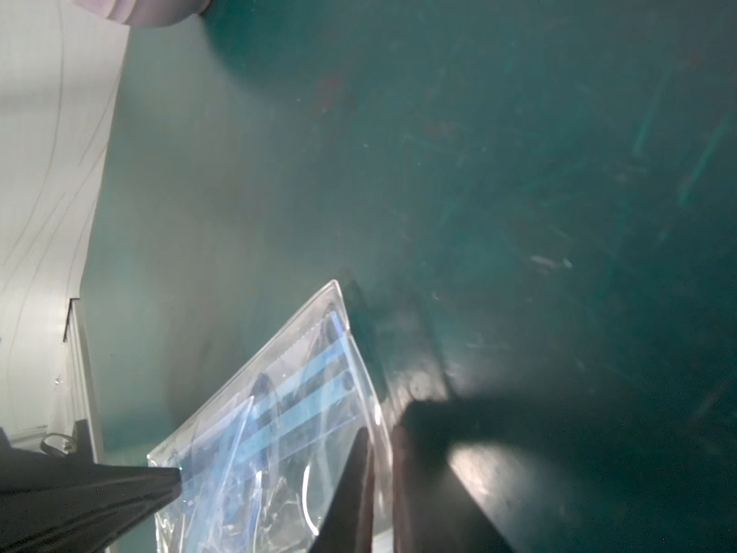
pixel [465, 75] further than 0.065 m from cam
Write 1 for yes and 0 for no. 1
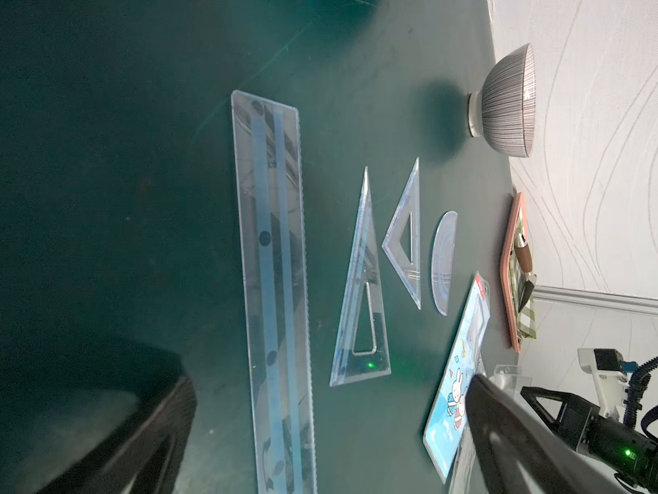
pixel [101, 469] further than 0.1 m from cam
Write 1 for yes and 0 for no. 0
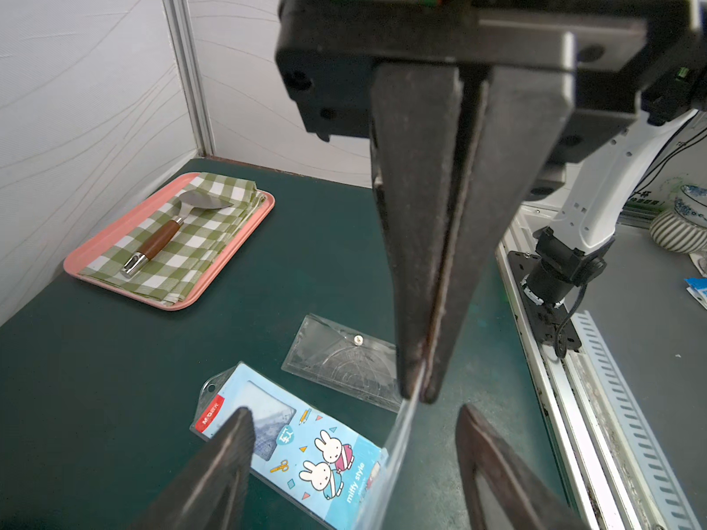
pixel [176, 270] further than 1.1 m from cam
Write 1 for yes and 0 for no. 0
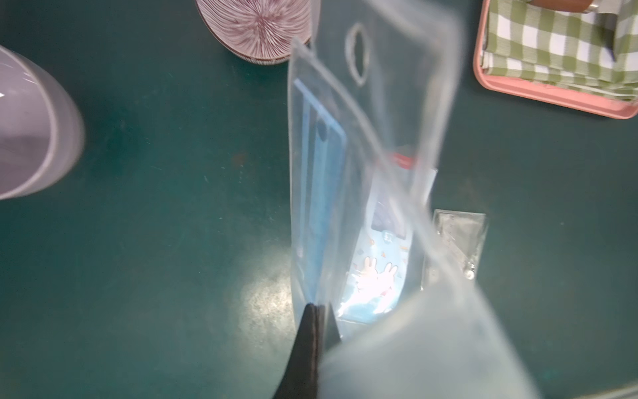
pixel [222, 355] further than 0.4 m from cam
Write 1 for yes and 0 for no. 0
